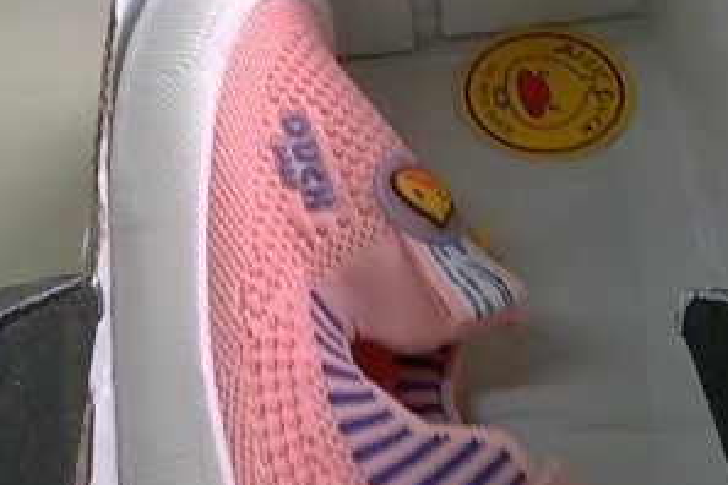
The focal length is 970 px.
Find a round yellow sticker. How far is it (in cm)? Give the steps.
Position in the image: (542, 94)
Edges: (459, 93), (631, 93)
Span in pixels = 631 - 459 = 172 px
Real span ≈ 4.5 cm
Depth = focal length · real span / span in pixels = 970 · 4.5 / 172 = 25.4 cm
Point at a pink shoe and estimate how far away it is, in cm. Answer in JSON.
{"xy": [297, 273], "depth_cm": 19.1}
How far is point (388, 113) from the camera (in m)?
0.26
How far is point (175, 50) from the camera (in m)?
0.19
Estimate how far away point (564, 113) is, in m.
0.25
